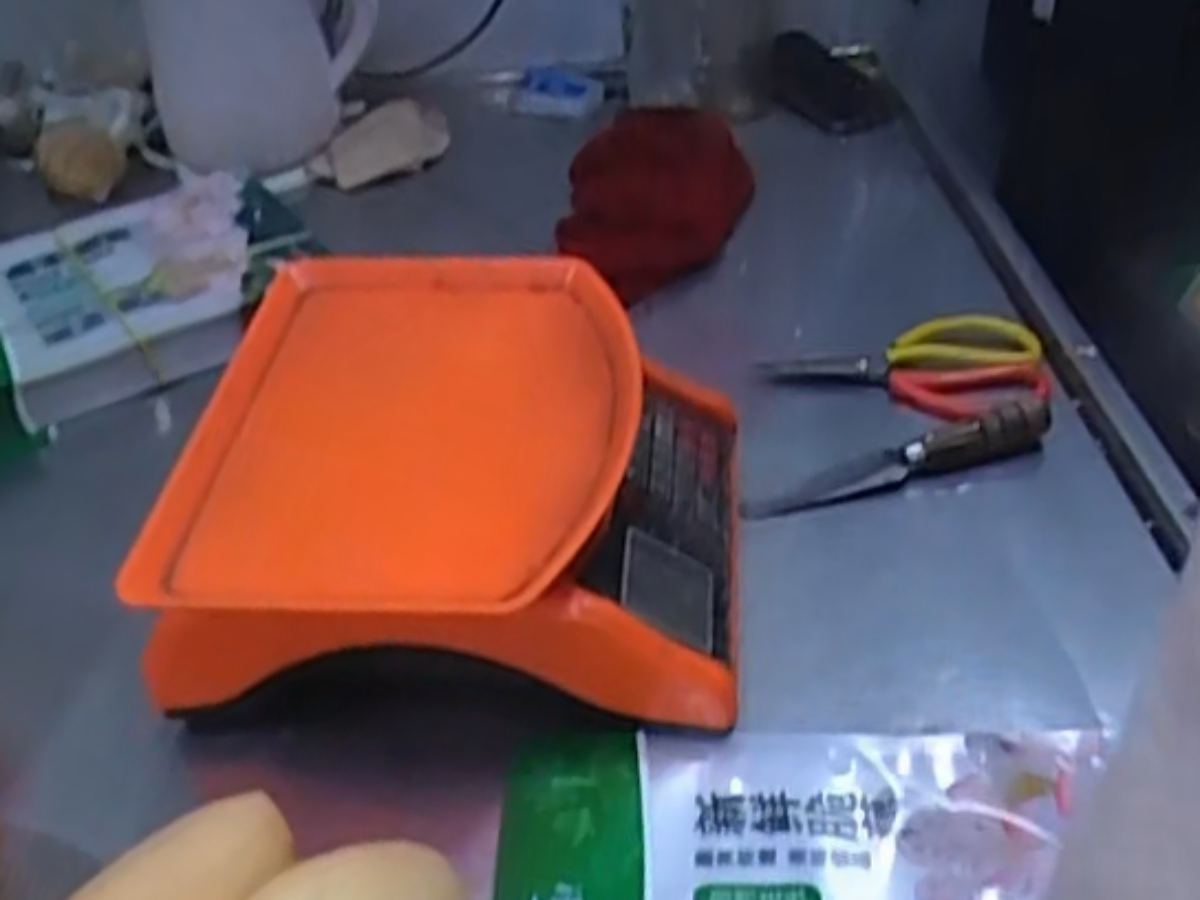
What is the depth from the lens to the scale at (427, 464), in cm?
67.0
